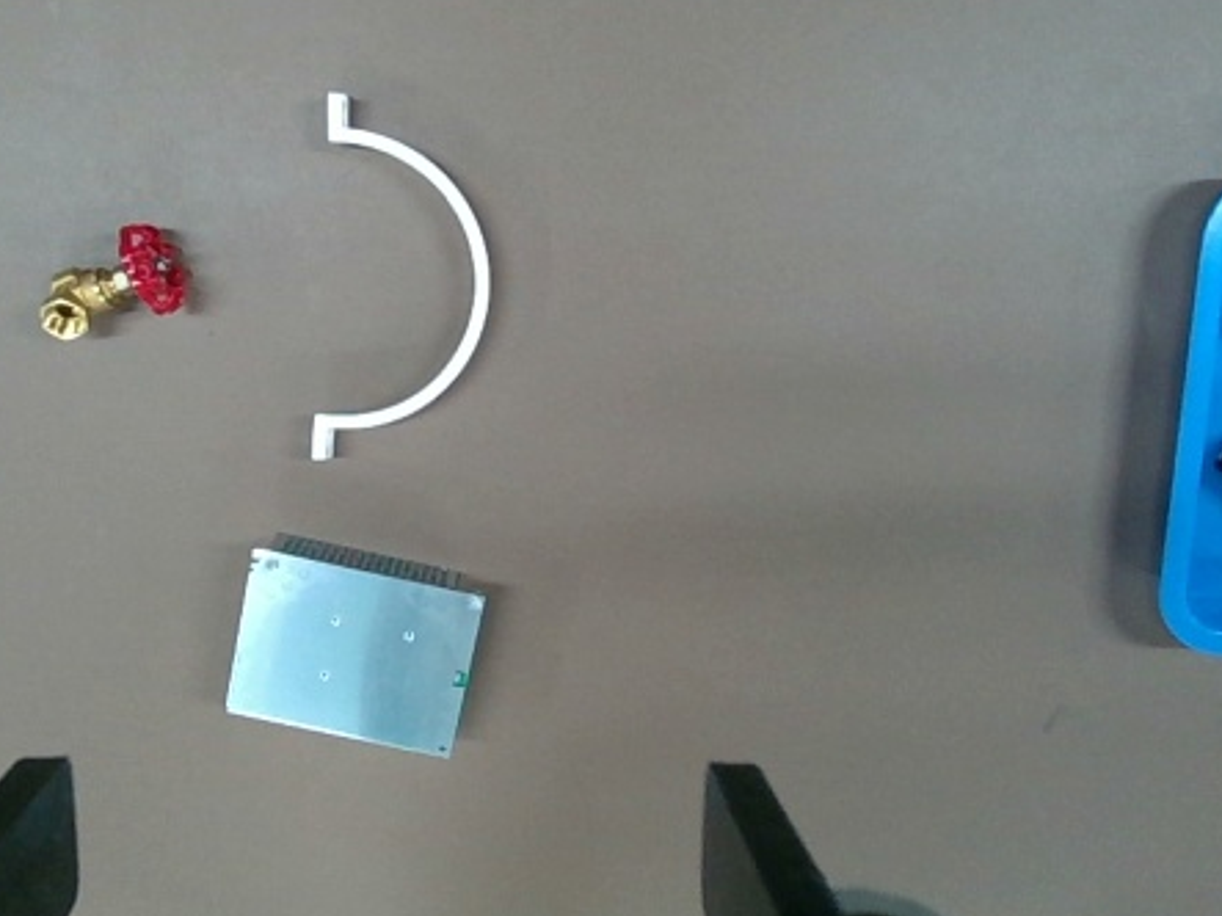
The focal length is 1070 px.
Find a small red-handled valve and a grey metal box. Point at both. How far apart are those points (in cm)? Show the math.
Small red-handled valve: at (89, 293), depth ≈ 57.9 cm
Grey metal box: at (357, 641), depth ≈ 59.3 cm
Difference in the image plane ≈ 23.9 cm
Depth difference = 59.3 − 57.9 = 1.4 cm
Distance = √(difference in the image plane² + depth difference²) = √(23.9² + 1.4²) = 23.9 cm
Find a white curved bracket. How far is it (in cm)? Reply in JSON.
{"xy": [340, 131], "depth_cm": 56.5}
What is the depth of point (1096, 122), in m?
0.573
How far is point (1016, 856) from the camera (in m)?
0.641
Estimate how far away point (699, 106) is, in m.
0.578
